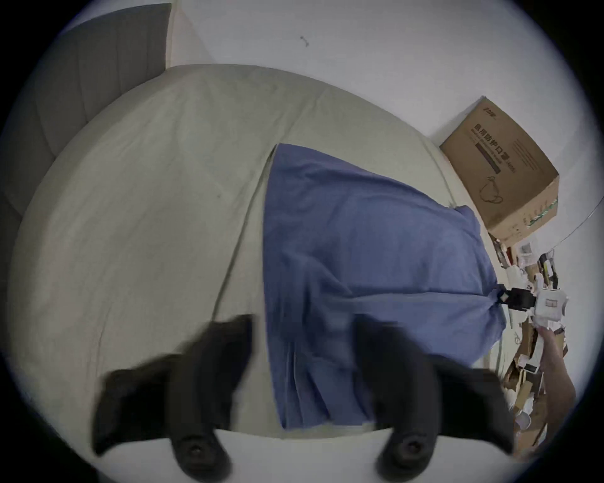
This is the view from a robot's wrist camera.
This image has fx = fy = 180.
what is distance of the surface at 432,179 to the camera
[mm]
Looks like 409 millimeters.
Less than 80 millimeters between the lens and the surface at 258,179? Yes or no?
no
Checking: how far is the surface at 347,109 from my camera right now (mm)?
It's roughly 433 millimeters from the lens.
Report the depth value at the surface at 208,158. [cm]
I'd estimate 19.4 centimeters.
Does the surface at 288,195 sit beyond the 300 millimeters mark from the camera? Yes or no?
no
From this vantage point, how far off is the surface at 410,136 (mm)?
About 554 millimeters.
